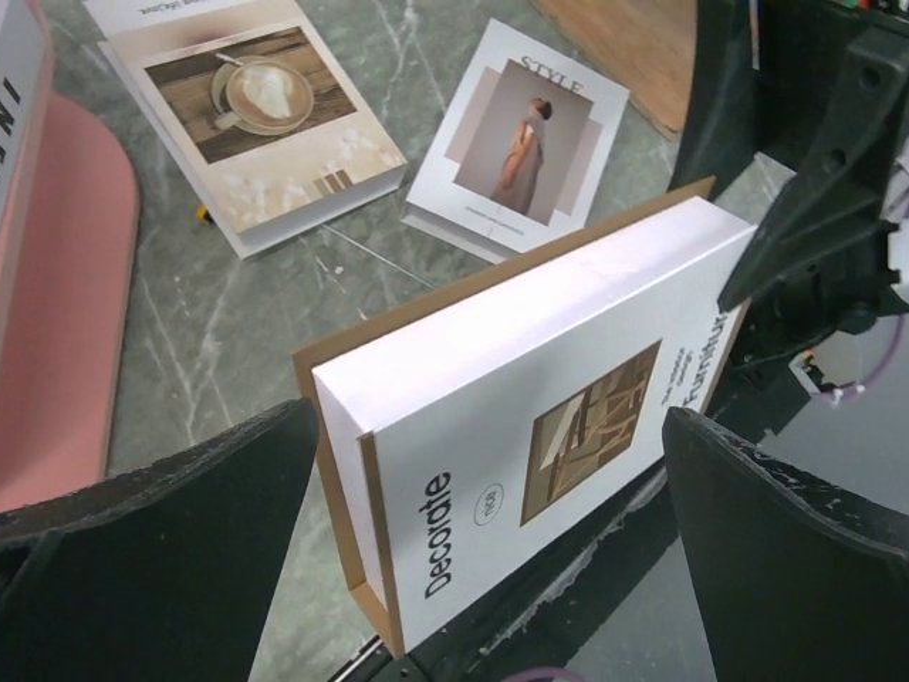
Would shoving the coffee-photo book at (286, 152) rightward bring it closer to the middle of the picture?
yes
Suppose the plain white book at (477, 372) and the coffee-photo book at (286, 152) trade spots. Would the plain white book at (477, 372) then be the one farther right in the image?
no
